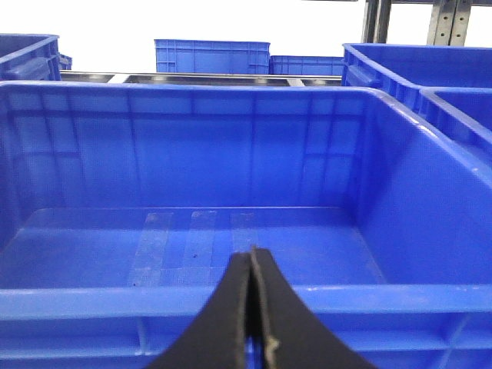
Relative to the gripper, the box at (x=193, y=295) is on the left.
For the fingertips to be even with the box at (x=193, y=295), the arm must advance 0.021 metres.
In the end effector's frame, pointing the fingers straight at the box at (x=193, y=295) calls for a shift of 0.022 metres to the left and 0.023 metres down.
